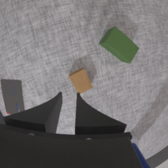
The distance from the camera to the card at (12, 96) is 7 inches.
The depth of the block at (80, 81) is 7 inches.
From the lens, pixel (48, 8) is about 6 inches away.
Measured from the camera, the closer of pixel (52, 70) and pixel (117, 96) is pixel (52, 70).
